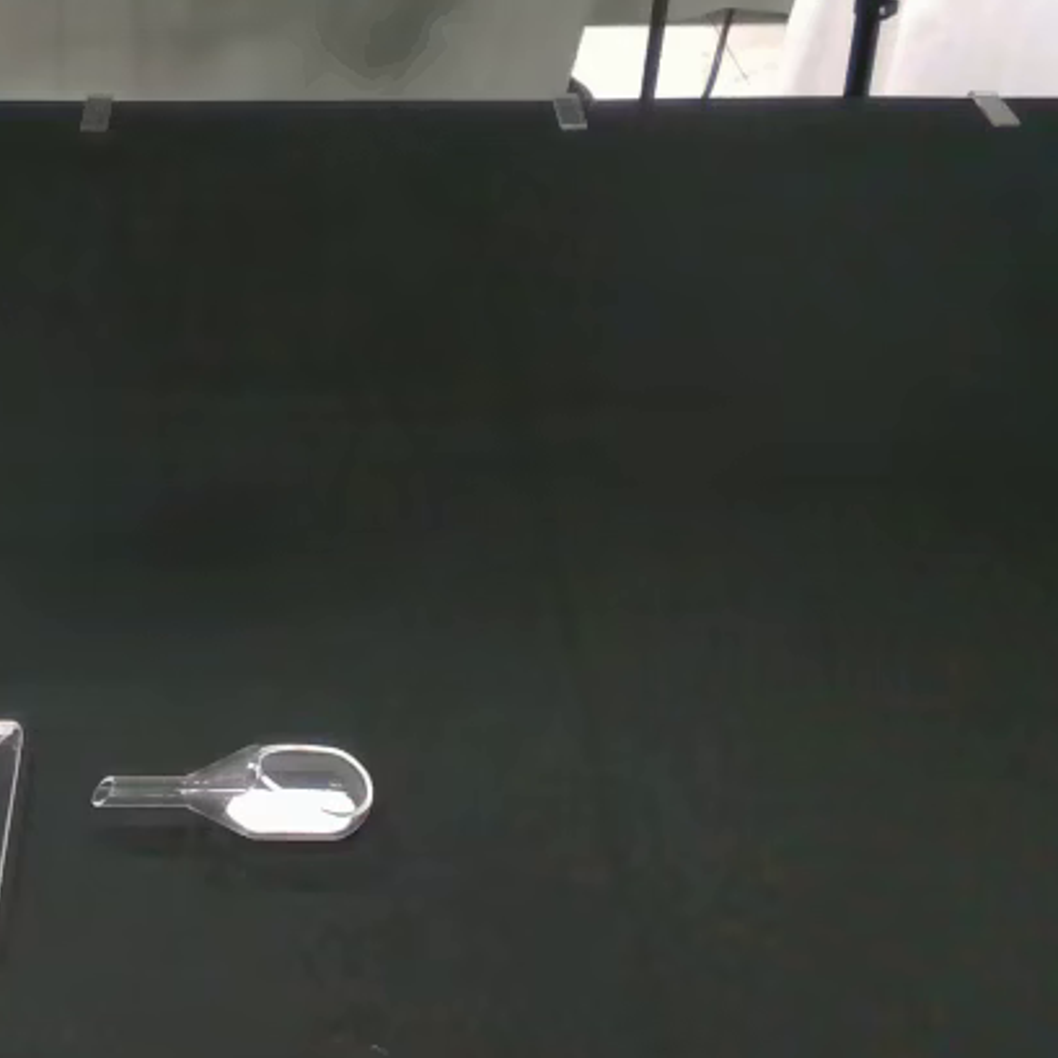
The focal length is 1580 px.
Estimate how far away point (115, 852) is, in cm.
59.1
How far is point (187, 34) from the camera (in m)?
1.08
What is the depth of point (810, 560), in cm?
72.3
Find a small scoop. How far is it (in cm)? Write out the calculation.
Position in the image: (283, 792)
Edges: (94, 792), (371, 792)
Apparent size = 371 − 94 = 277 px
Real size ≈ 10.6 cm
Distance = focal length × real size / apparent size = 1580 × 10.6 / 277 = 60.5 cm
